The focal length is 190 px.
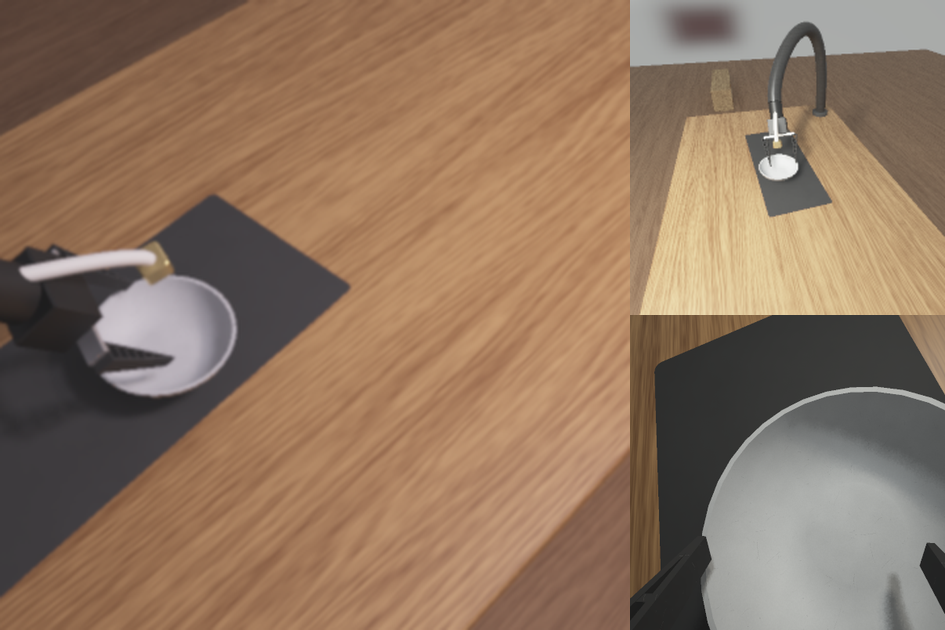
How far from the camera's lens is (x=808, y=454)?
127 millimetres

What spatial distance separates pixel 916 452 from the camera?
0.336 feet

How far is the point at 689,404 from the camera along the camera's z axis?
190 mm

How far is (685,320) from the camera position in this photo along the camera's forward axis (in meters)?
0.221

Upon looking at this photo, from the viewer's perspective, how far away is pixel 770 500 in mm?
129

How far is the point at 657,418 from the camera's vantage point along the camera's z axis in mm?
199

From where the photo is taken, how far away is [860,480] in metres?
0.121

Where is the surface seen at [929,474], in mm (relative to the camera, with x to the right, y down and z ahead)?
(82, 1, 101)

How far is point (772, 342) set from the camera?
17.7 centimetres

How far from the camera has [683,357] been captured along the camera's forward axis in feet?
0.681

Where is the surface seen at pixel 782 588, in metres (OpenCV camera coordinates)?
(-0.001, 0.067, 0.118)

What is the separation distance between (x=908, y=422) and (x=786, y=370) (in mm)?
112

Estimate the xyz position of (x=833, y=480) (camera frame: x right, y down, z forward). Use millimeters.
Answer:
(32, 5, 127)

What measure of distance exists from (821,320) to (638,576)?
252 millimetres
